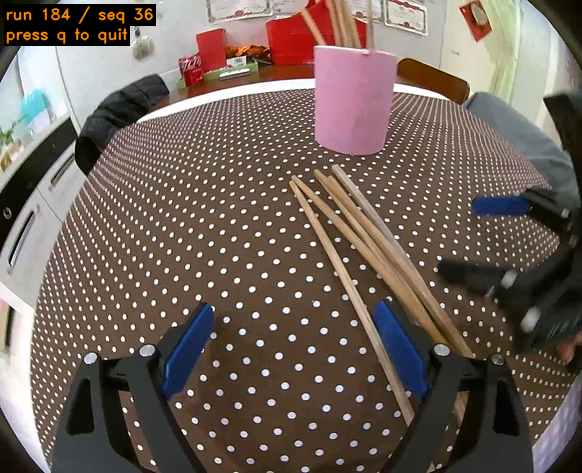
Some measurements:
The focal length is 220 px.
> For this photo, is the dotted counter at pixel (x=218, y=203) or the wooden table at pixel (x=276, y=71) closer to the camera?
the dotted counter
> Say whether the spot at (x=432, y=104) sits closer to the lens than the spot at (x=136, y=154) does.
no
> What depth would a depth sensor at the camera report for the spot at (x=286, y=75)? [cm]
about 49.2 cm
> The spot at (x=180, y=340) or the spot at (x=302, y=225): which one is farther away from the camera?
the spot at (x=302, y=225)
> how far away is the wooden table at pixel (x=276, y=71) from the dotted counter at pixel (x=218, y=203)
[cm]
about 62.9 cm
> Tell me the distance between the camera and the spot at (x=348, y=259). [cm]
about 13.9 cm
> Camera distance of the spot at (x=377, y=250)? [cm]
about 13.6 cm
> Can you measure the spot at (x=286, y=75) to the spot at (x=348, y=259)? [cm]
about 59.3 cm
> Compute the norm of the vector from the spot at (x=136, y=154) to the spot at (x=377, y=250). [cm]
about 33.1 cm
